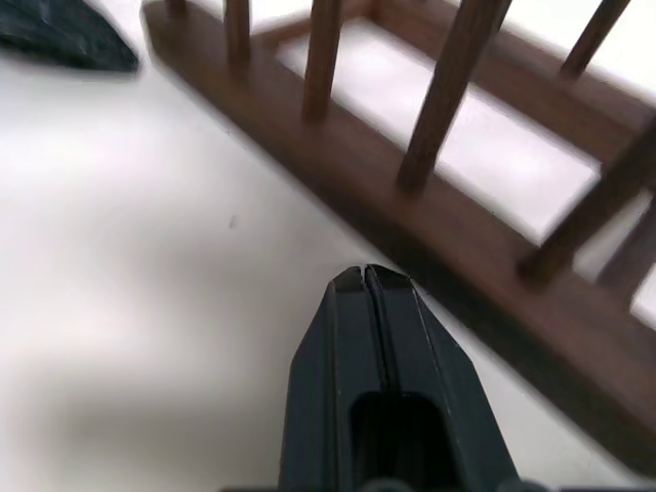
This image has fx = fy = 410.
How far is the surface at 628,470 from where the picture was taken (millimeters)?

80

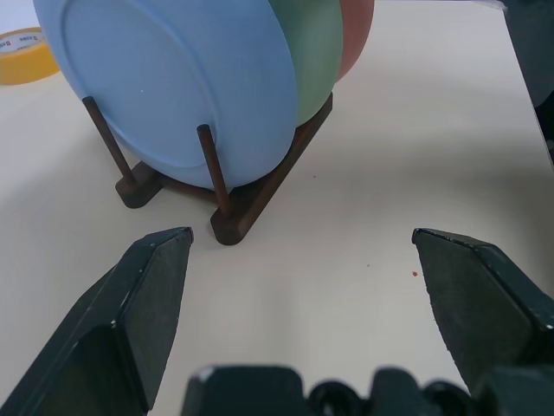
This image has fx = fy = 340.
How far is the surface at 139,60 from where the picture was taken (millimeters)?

181

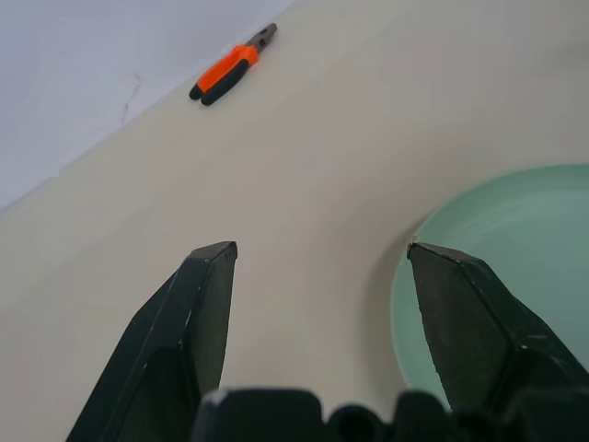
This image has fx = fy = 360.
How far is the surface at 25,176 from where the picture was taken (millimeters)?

450

